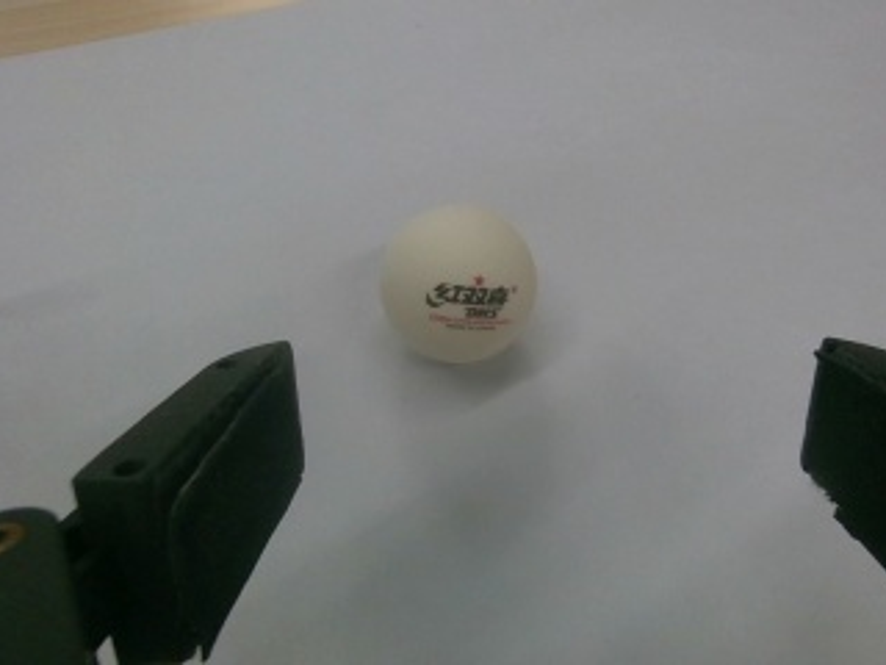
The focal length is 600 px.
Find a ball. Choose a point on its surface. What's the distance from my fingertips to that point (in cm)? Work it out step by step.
Where the fingertips would meet: pixel (544, 372), depth ≈ 11.4 cm
Ball: pixel (460, 284), depth ≈ 13.6 cm
Ahead = object depth - fingertip depth = 13.6 - 11.4 = 2.2 cm
Right of the fingertips ≈ -1.7 cm
Down from the fingertips ≈ -1.8 cm
Distance = √(ahead² + right² + down²) = √(2.2² + (-1.7)² + (-1.8)²) = 3.3 cm
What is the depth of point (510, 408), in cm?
15.8
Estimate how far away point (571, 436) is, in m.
0.15
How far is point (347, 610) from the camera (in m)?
0.13
